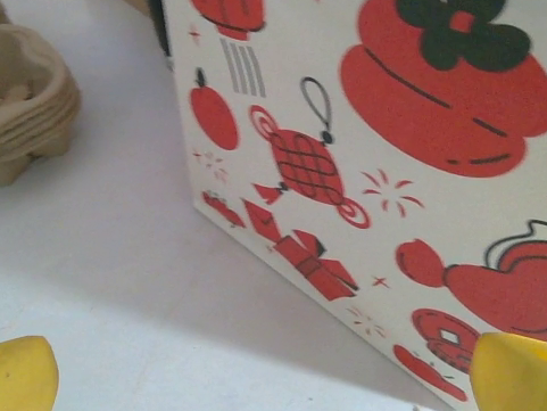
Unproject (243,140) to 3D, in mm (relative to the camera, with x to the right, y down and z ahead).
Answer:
(-13, -29, 201)

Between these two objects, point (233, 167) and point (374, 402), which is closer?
point (233, 167)

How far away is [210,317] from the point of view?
0.884ft

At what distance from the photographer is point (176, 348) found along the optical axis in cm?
25.8

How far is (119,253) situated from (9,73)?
0.543 ft

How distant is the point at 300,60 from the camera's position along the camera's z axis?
5.59 inches

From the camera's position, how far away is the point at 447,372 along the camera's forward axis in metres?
0.221

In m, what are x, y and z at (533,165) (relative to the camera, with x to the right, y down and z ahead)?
(0.065, -0.010, 0.113)

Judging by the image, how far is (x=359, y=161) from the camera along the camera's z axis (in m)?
0.155

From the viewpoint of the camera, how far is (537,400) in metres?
0.076

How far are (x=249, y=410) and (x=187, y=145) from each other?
0.491 ft

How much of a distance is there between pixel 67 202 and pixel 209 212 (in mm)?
105

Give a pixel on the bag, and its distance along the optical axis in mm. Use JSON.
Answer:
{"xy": [369, 90], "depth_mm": 131}

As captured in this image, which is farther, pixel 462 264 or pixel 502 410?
pixel 462 264

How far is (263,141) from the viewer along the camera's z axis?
7.47 inches

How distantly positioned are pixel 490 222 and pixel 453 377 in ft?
0.388

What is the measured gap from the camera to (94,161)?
1.089 feet

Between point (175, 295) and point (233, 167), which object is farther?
point (175, 295)
